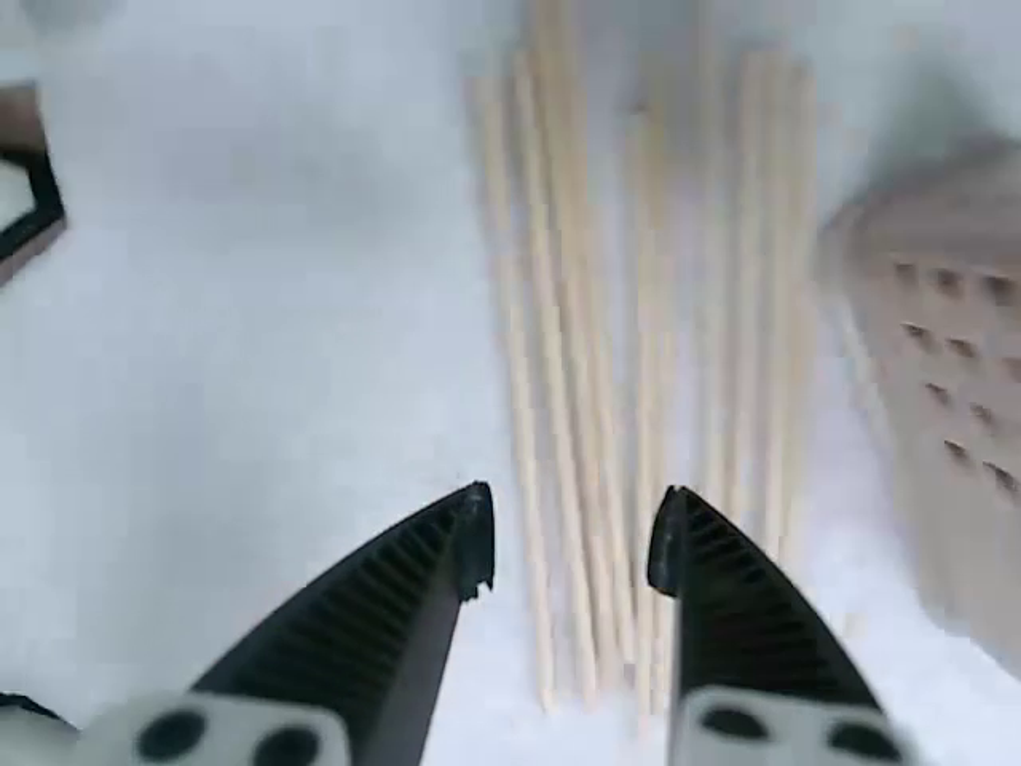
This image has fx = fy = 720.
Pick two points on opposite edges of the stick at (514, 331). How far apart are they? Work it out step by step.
Physical size: about 19.6 cm
Opposite edges: (486, 76), (555, 700)
Size in pixels = sqrt((555 - 486)^2 + (700 - 76)^2) = 628 px
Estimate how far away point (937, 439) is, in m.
0.195
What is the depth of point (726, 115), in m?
0.196
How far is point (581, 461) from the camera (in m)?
0.220
